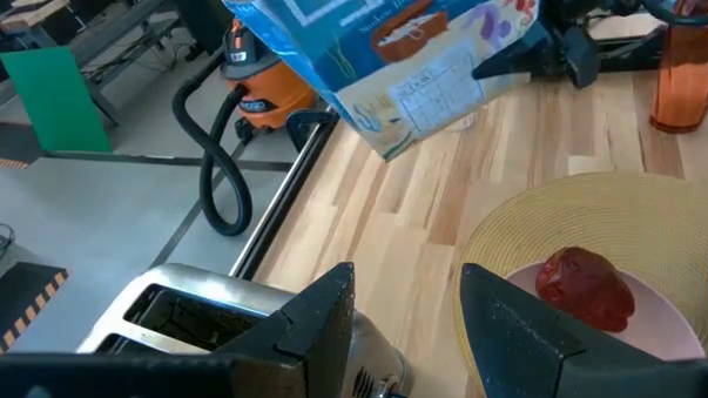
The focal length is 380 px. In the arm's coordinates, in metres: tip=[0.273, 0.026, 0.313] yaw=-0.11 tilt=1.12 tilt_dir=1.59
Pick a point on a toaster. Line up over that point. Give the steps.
Toaster: at (177, 308)
Where the gripper would land: below the picture
Offset right in the picture ≈ -0.247 m
Offset up in the picture ≈ 0.116 m
Picture right, in the arm's axes = (cos(yaw), sin(yaw)) = (cos(-0.11), sin(-0.11)) = (0.994, -0.110)
Picture up, in the arm's axes = (-sin(yaw), cos(yaw)) = (0.110, 0.994)
Move = offset right × picture right + offset up × picture up = -0.247 × (0.994, -0.110) + 0.116 × (0.110, 0.994) = (-0.233, 0.142) m
Goal = tip + move = (0.273, 0.026) + (-0.233, 0.142) = (0.040, 0.168) m
Distance to move = √((-0.233)² + 0.142²) = 0.273 m
Lined up before the move (within 0.02 m)? 0.273 ≥ 0.02, so no
